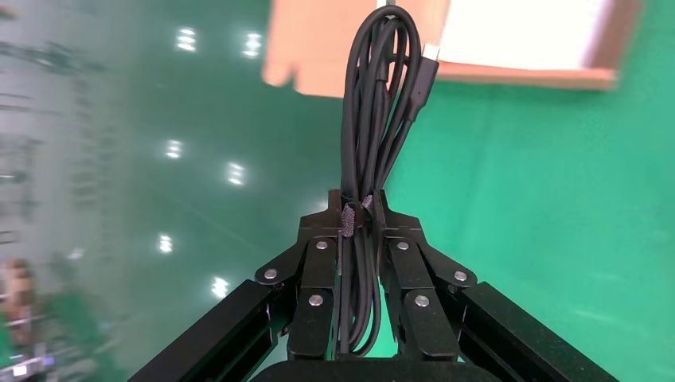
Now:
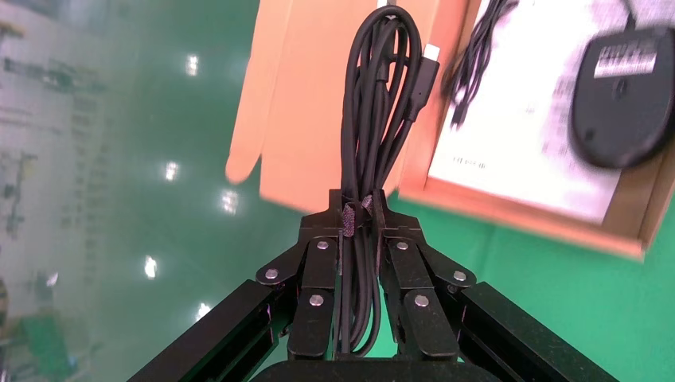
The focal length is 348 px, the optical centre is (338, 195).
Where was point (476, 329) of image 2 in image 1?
on the gripper
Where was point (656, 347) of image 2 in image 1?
[551, 128]
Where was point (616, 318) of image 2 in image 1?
[525, 114]
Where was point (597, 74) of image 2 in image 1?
out of view
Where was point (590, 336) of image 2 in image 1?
[507, 132]
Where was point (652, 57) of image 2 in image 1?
out of view
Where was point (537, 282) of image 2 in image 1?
[469, 99]
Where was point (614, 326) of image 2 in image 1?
[524, 121]
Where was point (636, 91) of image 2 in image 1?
out of view
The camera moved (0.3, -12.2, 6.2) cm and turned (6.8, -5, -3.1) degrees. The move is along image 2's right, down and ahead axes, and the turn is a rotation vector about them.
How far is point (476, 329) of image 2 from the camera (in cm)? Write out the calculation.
Match in image 1: it moves with the camera, so can't triangulate
Depth: about 9.7 cm
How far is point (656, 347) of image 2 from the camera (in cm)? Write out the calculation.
Match in image 1: (551, 128)
Lens distortion: small
Corrected for the turn = (551, 128) rotated by (-6.8, 5, 3.1) degrees = (594, 180)
Parallax in y = 180 - 347 = -167 px
Pixels from centre = 180 - 195 = -15 px
Depth = (focal length * move down - pixels from centre * move ahead) / parallax = (348 * (-12.2) - (-15) * 6.2) / (-167) = (-4245.6 - (-93)) / (-167) = -4152.6 / (-167) = 24.9 cm
